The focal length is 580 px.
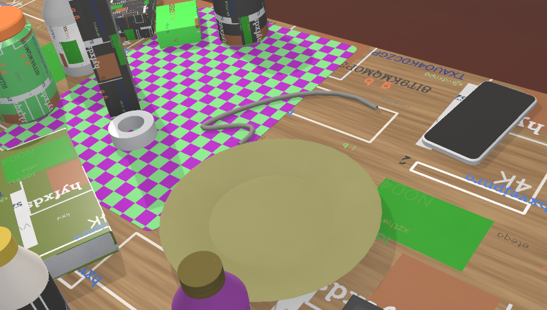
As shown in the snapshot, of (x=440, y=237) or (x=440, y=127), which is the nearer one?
(x=440, y=237)

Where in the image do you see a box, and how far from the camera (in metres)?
(178, 24), 0.856 metres

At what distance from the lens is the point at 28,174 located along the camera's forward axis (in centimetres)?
62.3

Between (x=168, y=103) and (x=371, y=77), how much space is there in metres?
0.265

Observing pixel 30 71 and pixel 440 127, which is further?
pixel 30 71

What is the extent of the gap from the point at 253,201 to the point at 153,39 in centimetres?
41.0

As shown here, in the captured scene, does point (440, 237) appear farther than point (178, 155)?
No

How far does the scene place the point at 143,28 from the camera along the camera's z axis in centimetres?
88.5

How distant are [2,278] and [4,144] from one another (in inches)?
13.69

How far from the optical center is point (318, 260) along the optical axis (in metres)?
0.515

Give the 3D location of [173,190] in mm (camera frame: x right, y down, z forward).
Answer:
(-103, 36, 596)

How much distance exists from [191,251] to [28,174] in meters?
0.217

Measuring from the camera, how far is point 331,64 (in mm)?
778

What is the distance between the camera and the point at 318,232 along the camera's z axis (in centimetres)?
54.8

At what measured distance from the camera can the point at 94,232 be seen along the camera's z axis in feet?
1.788

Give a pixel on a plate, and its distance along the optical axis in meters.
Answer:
[275,216], 0.570 meters

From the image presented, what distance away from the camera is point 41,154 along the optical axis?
647mm

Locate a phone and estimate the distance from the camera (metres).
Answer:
(479, 122), 0.640 metres

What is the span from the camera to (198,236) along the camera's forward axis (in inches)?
21.84

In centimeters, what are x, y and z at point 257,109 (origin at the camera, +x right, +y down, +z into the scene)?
(-2.0, -5.6, 71.8)
